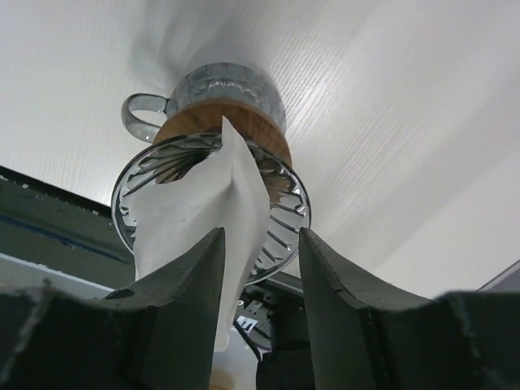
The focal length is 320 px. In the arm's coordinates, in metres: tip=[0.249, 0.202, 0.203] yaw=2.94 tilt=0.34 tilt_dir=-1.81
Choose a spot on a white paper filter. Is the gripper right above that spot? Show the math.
White paper filter: pixel (221, 192)
Going straight down, the gripper lands at: (261, 232)
Offset right in the image ≈ -0.018 m
Offset up in the image ≈ 0.018 m
Image right, in the arm's axes = (cos(yaw), sin(yaw)) = (cos(2.94), sin(2.94)) = (-0.980, 0.200)
Image up, in the arm's axes = (-sin(yaw), cos(yaw)) = (-0.200, -0.980)
Move = offset right * image right + offset up * image up = -0.018 * (-0.980, 0.200) + 0.018 * (-0.200, -0.980) = (0.014, -0.021) m
Target = tip + move = (0.249, 0.202) + (0.014, -0.021) = (0.263, 0.181) m
Length of the move = sqrt(0.014^2 + (-0.021)^2) = 0.025 m
Lined up (within 0.02 m)? 0.025 >= 0.02, so no
